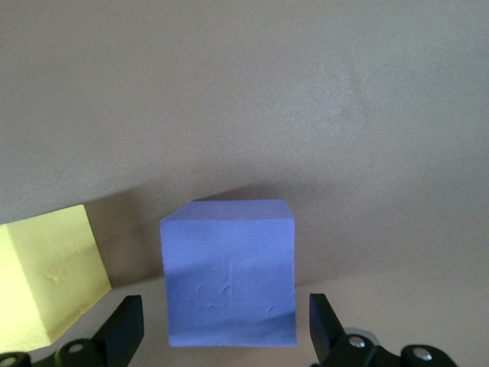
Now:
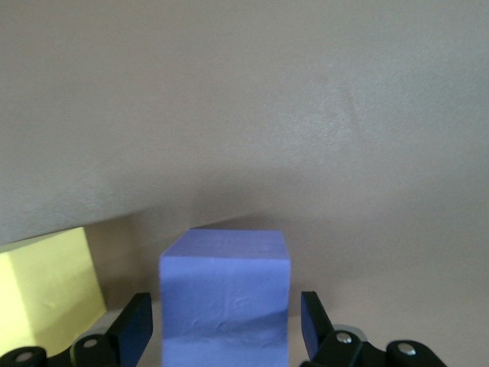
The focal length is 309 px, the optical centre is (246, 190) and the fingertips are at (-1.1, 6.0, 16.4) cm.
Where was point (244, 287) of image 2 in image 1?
[248, 249]
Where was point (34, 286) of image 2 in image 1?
[36, 260]
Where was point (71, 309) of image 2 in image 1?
[75, 284]
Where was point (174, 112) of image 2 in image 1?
[169, 82]
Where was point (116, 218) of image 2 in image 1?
[116, 194]
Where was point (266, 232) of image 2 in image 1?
[269, 200]
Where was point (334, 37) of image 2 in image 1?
out of view
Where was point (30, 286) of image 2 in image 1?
[31, 260]
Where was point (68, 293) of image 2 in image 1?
[71, 268]
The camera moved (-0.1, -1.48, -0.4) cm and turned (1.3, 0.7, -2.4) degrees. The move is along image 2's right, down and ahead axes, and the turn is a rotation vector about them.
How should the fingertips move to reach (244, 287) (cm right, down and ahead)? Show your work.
Match in image 1: (248, 249)
Lens distortion: small
Without the rotation = (248, 249) rotated by (-1.3, -0.7, 2.4) degrees = (242, 256)
Shift in y = 256 - 287 = -31 px
Pixels from centre = 256 - 190 = 66 px
Depth = (focal length * move down - pixels from centre * move ahead) / shift = (309 * (-1.48) - 66 * (-0.4)) / (-31) = (-457.32 - (-26.4)) / (-31) = -430.92 / (-31) = 13.9 cm
Right of the camera = (x - centre x) * depth / focal length = (244 - 246) * 13.9 / 309 = -0.1 cm
Down from the camera = (y - centre y) * depth / focal length = (287 - 190) * 13.9 / 309 = 4.4 cm
Offset = (right, down, depth) - fingertips = (-0.1, 4.4, 13.9) - (-1.1, 6.0, 16.4) = (1.0, -1.6, -2.5) cm
If I closed now, would that point be between the fingertips? no
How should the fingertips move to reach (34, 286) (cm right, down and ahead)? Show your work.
Match in image 1: (36, 260)
Lens distortion: small
Without the rotation = (36, 260) rotated by (-1.3, -0.7, 2.4) degrees = (26, 259)
Shift in y = 259 - 286 = -27 px
Pixels from centre = 259 - 190 = 69 px
Depth = (focal length * move down - pixels from centre * move ahead) / shift = (309 * (-1.48) - 69 * (-0.4)) / (-27) = (-457.32 - (-27.6)) / (-27) = -429.72 / (-27) = 15.9 cm
Right of the camera: about -11.0 cm
Down from the camera: about 5.1 cm
Offset = (right, down, depth) - fingertips = (-11.0, 5.1, 15.9) - (-1.1, 6.0, 16.4) = (-9.9, -0.9, -0.5) cm
If I closed now, would that point be between the fingertips? no
